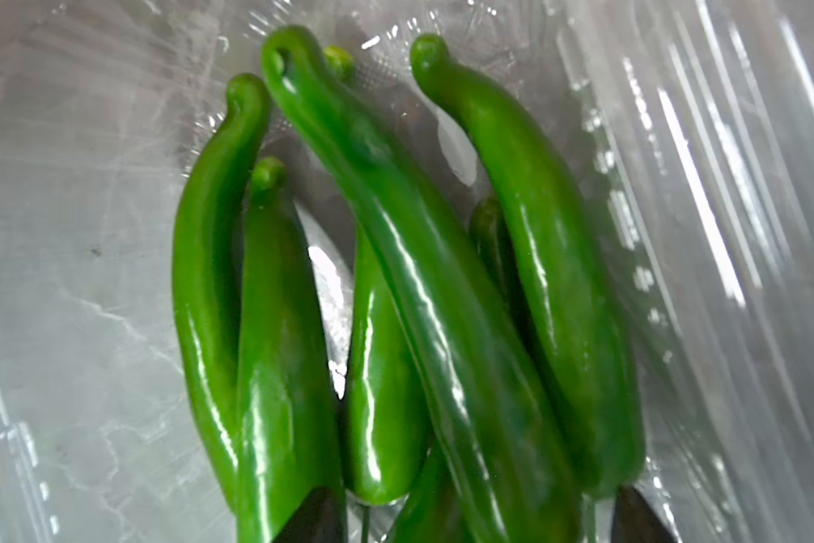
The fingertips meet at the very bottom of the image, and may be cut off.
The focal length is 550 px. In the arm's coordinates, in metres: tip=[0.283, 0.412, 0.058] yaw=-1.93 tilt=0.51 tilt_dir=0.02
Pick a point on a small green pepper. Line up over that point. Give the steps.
Small green pepper: at (582, 341)
Spot straight below the gripper: (481, 507)
Error right in the picture ≈ 0.018 m
Error up in the picture ≈ 0.026 m
Picture right, in the arm's axes = (cos(yaw), sin(yaw)) = (cos(-1.93), sin(-1.93)) = (-0.352, -0.936)
Picture up, in the arm's axes = (-sin(yaw), cos(yaw)) = (0.936, -0.352)
Move = error right × picture right + error up × picture up = 0.018 × (-0.352, -0.936) + 0.026 × (0.936, -0.352) = (0.018, -0.026) m
New position = tip + move = (0.283, 0.412) + (0.018, -0.026) = (0.301, 0.386) m
Distance to move = √(0.018² + (-0.026)²) = 0.032 m
Lined up to begin with (within 0.02 m)? 0.032 ≥ 0.02, so no
